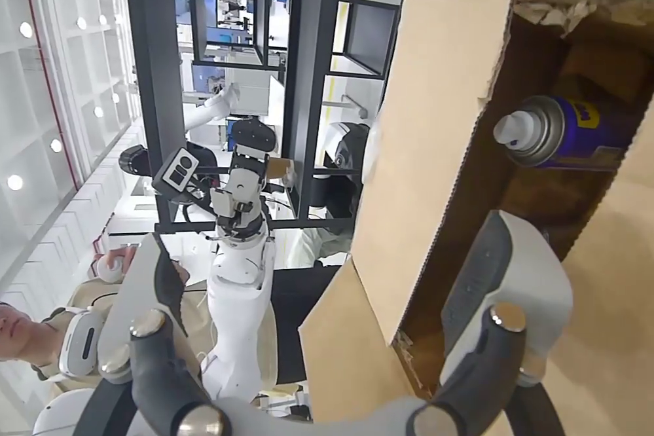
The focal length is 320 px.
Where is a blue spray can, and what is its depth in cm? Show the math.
Pixel: (554, 132)
Opposite edges: (562, 168), (567, 98)
Span in the image = sqrt((567 - 562)**2 + (168 - 98)**2) = 70 px
Actual span ~ 4.1 cm
Distance = focal length * actual span / span in the image = 320 * 4.1 / 70 = 18.7 cm
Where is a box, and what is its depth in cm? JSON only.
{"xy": [653, 381], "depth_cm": 8.2}
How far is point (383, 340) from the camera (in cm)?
25.0
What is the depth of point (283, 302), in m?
0.96
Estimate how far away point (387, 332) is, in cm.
24.7
